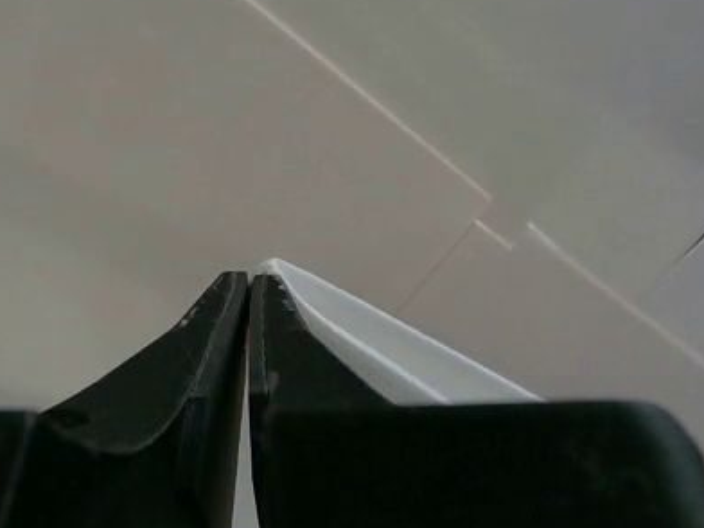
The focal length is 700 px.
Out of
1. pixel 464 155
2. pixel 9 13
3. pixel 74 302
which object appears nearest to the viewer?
pixel 9 13

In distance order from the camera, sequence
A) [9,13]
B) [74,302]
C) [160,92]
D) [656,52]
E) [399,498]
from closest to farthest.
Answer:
[399,498], [9,13], [160,92], [74,302], [656,52]

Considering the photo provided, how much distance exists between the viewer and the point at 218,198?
76.5cm

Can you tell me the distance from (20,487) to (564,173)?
1.078 metres

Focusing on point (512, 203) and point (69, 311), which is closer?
point (69, 311)

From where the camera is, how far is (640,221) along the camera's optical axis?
4.034 feet

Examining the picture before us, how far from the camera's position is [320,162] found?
813 millimetres

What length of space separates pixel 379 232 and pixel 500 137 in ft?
0.658

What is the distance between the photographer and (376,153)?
0.852m

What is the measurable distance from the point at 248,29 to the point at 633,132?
2.163ft

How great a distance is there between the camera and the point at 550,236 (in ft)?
3.679

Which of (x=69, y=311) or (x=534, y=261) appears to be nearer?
(x=69, y=311)

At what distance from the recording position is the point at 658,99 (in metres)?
1.058

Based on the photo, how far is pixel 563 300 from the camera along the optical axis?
0.980m

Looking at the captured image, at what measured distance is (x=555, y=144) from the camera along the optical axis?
1000 mm

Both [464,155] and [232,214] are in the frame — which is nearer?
[232,214]

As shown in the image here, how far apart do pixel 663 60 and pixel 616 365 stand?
42.7 centimetres

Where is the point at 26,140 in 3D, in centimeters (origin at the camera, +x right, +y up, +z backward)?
(-29.8, 11.2, -60.4)

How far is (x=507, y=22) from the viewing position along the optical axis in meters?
0.825

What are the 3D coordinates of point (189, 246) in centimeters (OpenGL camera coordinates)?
(-18.5, 2.0, -78.3)

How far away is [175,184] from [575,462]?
2.363 feet

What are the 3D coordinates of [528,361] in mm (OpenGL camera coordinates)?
(232, -128, -976)

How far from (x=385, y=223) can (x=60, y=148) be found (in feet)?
1.468
